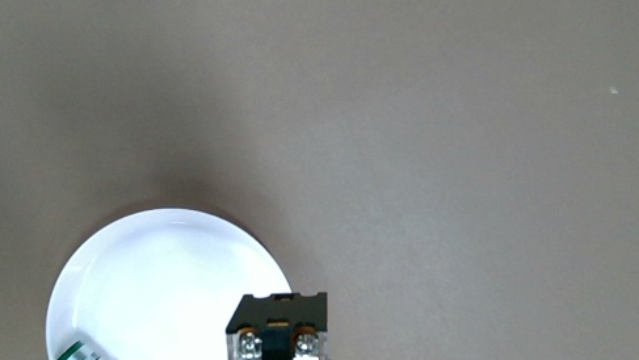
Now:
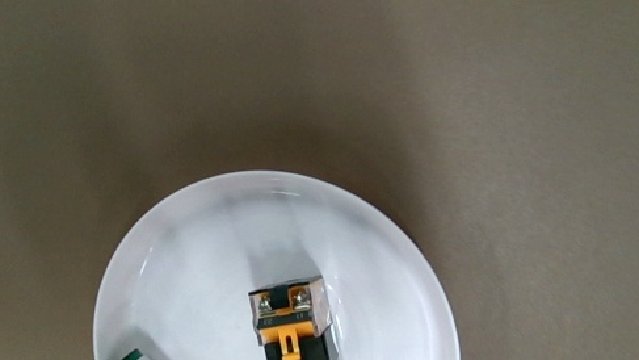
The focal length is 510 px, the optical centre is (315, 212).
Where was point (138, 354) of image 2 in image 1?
[80, 343]
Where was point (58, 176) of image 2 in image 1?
[10, 223]
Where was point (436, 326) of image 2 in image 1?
hidden
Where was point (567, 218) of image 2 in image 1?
[355, 225]
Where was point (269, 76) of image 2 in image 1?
[165, 148]
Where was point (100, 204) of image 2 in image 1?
[45, 240]
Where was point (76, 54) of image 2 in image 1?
[24, 136]
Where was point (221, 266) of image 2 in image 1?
[138, 275]
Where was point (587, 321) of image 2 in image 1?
[373, 286]
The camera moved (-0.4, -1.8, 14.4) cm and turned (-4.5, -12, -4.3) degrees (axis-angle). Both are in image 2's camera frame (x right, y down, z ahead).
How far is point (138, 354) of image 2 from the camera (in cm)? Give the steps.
In image 1: (80, 343)
Lens distortion: small
Corrected for the turn = (80, 343) rotated by (4.5, 12, 4.3) degrees = (195, 281)
Disparity in y = 281 − 354 = -73 px
Pixels from centre = 281 − 212 = 69 px
Depth = (focal length × move down − pixels from centre × move ahead) / disparity = (510 × (-1.8) − 69 × 14.4) / (-73) = (-918 − 993.6) / (-73) = -1911.6 / (-73) = 26.2 cm
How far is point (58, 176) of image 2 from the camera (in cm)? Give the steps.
In image 1: (10, 223)
Lens distortion: small
Corrected for the turn = (10, 223) rotated by (4.5, 12, 4.3) degrees = (141, 167)
Disparity in x = 141 − 58 = 83 px
Pixels from centre = 141 − 315 = -174 px
Depth = (focal length × move right − pixels from centre × move ahead) / disparity = (510 × (-0.4) − (-174) × 14.4) / 83 = (-204 − (-2505.6)) / 83 = 2301.6 / 83 = 27.7 cm
